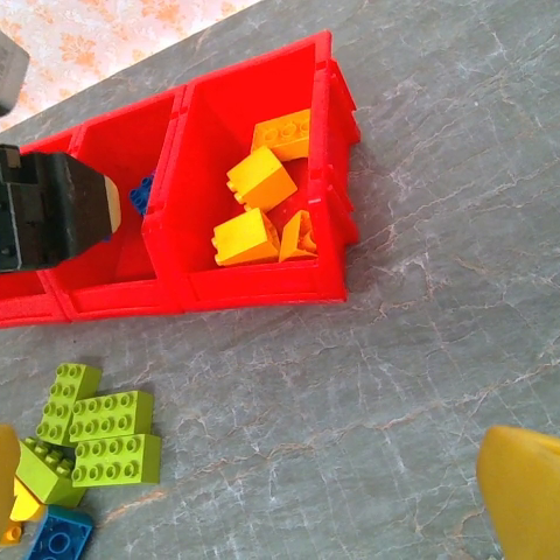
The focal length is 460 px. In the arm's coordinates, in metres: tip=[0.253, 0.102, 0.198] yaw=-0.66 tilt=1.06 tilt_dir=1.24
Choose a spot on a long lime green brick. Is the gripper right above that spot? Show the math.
Long lime green brick: pixel (128, 460)
Spot straight below the gripper: (430, 501)
Error right in the image ≈ -0.189 m
Error up in the image ≈ 0.031 m
Image right, in the arm's axes = (cos(yaw), sin(yaw)) = (cos(-0.66), sin(-0.66)) = (0.790, -0.613)
Image up, in the arm's axes = (-sin(yaw), cos(yaw)) = (0.613, 0.790)
Move = error right × image right + error up × image up = -0.189 × (0.790, -0.613) + 0.031 × (0.613, 0.790) = (-0.130, 0.140) m
Target = tip + move = (0.253, 0.102) + (-0.130, 0.140) = (0.123, 0.242) m
Length of the move = √((-0.130)² + 0.140²) = 0.191 m
Lined up (within 0.02 m)? 0.191 ≥ 0.02, so no
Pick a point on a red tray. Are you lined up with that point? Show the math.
Red tray: pixel (188, 133)
Spot straight below the gripper: (430, 501)
Error right in the image ≈ -0.111 m
Error up in the image ≈ 0.248 m
Image right, in the arm's axes = (cos(yaw), sin(yaw)) = (cos(-0.66), sin(-0.66)) = (0.790, -0.613)
Image up, in the arm's axes = (-sin(yaw), cos(yaw)) = (0.613, 0.790)
Move = error right × image right + error up × image up = -0.111 × (0.790, -0.613) + 0.248 × (0.613, 0.790) = (0.064, 0.264) m
Target = tip + move = (0.253, 0.102) + (0.064, 0.264) = (0.317, 0.366) m
Length of the move = √(0.064² + 0.264²) = 0.272 m
Lined up (within 0.02 m)? 0.272 ≥ 0.02, so no
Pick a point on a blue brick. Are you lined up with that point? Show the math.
Blue brick: pixel (63, 533)
Spot straight below the gripper: (430, 501)
Error right in the image ≈ -0.237 m
Error up in the image ≈ -0.014 m
Image right, in the arm's axes = (cos(yaw), sin(yaw)) = (cos(-0.66), sin(-0.66)) = (0.790, -0.613)
Image up, in the arm's axes = (-sin(yaw), cos(yaw)) = (0.613, 0.790)
Move = error right × image right + error up × image up = -0.237 × (0.790, -0.613) + (-0.014) × (0.613, 0.790) = (-0.196, 0.134) m
Target = tip + move = (0.253, 0.102) + (-0.196, 0.134) = (0.057, 0.236) m
Length of the move = √((-0.196)² + 0.134²) = 0.237 m
Lined up (within 0.02 m)? 0.237 ≥ 0.02, so no
